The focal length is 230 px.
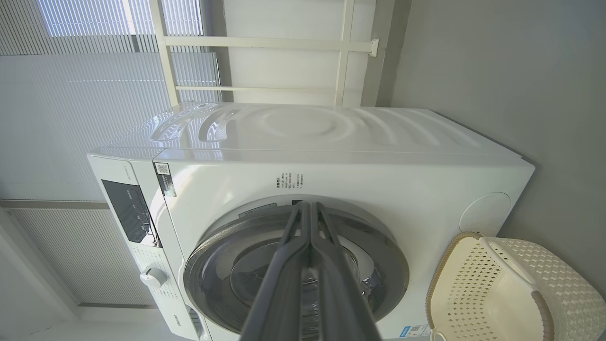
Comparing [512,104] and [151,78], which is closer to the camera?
[512,104]

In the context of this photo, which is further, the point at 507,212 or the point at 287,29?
the point at 287,29

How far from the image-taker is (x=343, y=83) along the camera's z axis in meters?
1.115

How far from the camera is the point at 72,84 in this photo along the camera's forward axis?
113.2 centimetres

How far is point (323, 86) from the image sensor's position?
1161 mm

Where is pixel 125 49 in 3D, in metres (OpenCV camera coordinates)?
(-0.852, -0.577, 1.076)

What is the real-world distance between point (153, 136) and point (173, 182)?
130 mm

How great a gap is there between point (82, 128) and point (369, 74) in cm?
156.8

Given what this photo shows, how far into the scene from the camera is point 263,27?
1.036 metres

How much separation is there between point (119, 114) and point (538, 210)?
1683mm

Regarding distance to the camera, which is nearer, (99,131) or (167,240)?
(167,240)

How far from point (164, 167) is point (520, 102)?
69.6cm

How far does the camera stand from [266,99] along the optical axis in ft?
3.824

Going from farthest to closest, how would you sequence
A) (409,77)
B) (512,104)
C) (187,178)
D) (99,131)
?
(99,131) → (409,77) → (512,104) → (187,178)

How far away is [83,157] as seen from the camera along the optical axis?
1.311 metres

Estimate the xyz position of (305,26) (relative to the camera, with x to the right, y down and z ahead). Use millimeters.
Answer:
(13, -646, 1039)

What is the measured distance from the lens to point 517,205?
0.465 metres

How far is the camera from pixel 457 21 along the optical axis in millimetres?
659

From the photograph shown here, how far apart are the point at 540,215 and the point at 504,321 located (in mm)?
251

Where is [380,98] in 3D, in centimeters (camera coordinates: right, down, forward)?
(37.5, -34.0, 111.1)

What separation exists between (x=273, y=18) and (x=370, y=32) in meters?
0.452

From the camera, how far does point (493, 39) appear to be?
0.532m

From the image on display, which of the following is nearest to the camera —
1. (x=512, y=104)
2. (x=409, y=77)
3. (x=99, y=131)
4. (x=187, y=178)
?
(x=187, y=178)
